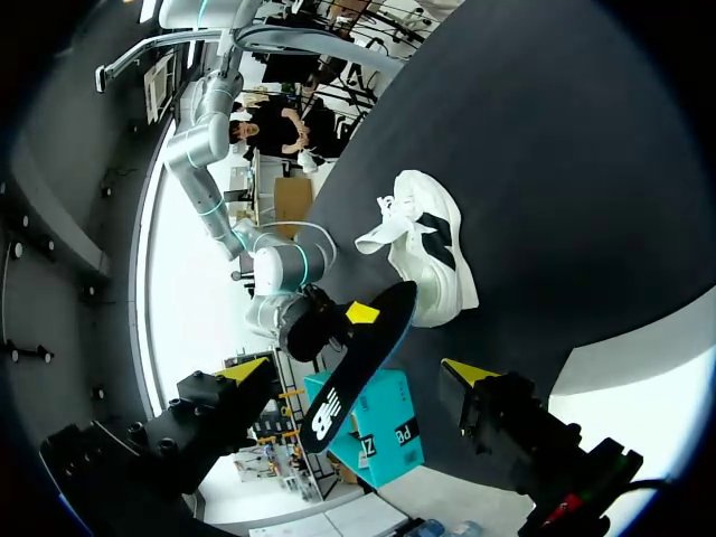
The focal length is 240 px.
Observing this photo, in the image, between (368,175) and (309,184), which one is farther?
(309,184)

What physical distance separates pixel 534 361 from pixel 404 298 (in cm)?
23.1

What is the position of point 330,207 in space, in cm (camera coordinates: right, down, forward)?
(-8.9, -23.7, 81.5)

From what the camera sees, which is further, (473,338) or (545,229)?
(473,338)

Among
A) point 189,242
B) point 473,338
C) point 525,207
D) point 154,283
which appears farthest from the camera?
point 189,242

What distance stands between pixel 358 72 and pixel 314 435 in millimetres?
2455

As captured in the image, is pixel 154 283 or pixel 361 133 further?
pixel 154 283

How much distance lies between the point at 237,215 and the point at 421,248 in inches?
130.20

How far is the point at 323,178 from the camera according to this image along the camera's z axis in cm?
281.3

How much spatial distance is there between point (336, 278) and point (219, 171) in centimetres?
406.9

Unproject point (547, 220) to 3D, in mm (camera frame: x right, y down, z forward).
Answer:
(262, -73, 238)

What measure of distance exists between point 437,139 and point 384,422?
612 mm

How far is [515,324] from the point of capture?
0.968 feet

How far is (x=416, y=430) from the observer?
0.489 meters

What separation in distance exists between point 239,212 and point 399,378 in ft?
10.772

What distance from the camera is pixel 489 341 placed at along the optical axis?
0.337 meters

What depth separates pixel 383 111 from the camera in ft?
1.660

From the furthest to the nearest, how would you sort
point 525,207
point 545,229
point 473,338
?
1. point 473,338
2. point 525,207
3. point 545,229

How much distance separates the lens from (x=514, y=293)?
11.70 inches

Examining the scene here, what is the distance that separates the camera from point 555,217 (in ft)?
0.743

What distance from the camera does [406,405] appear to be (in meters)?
0.503

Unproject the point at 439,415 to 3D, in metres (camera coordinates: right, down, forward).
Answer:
(0.185, 0.314, 0.434)

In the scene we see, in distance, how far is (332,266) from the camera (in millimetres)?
836
